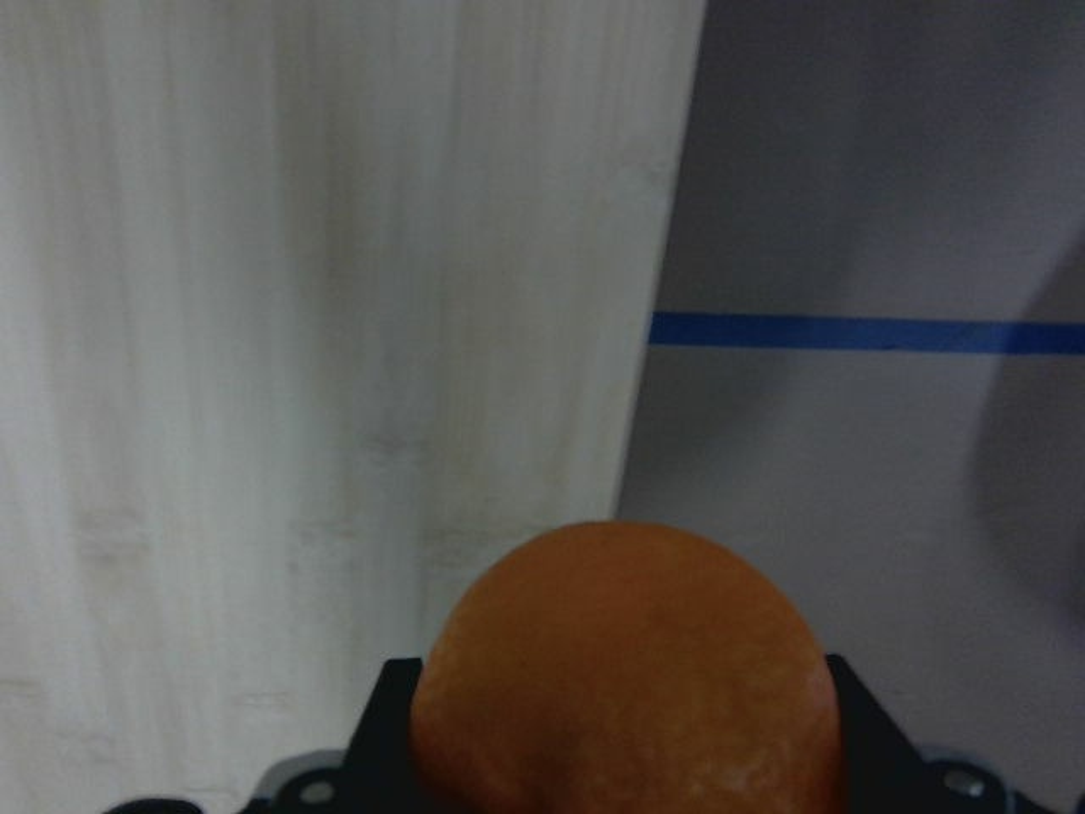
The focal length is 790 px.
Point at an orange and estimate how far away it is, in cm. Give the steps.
Location: (619, 669)
Edge pixels: (426, 668), (826, 668)
Size in pixels = 826 − 426 = 400 px
Physical size ≈ 6.7 cm
Depth = focal length × physical size ÷ size in pixels = 790 × 6.7 ÷ 400 = 13.2 cm
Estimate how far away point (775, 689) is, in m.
0.121
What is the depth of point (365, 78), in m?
0.166
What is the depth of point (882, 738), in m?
0.118
